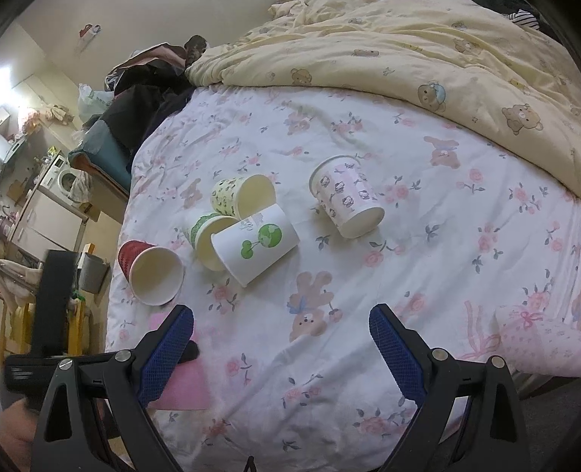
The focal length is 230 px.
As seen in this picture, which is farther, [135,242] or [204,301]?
[135,242]

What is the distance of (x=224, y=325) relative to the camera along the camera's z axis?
258 mm

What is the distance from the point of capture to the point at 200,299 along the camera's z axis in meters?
0.289

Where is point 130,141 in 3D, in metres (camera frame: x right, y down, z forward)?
(-0.512, -0.313, 0.580)

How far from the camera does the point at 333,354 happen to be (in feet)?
0.639

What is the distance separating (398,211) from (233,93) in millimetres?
586

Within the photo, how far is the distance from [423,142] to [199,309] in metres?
0.384

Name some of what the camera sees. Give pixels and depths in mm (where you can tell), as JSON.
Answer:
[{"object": "yellow-patterned cup", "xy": [241, 195], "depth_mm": 274}, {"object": "floral sheet", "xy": [422, 263], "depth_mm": 208}, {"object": "tree-print cup", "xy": [256, 244], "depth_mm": 233}, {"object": "pink cartoon cup", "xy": [347, 203], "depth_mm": 221}, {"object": "yellow bear quilt", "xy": [441, 55]}]

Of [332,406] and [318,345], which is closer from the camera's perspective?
[332,406]

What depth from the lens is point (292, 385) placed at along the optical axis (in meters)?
0.191

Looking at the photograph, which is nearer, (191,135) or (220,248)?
(220,248)

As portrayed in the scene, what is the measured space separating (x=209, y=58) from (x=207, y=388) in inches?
43.10

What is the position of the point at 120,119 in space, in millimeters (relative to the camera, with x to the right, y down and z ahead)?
(-564, -399, 550)

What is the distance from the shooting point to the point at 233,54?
0.602 meters

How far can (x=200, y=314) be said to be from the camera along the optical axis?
0.909 ft

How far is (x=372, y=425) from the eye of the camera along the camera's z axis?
5.57 inches

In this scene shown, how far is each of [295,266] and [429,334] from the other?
16.2 centimetres

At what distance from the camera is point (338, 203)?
0.227 meters
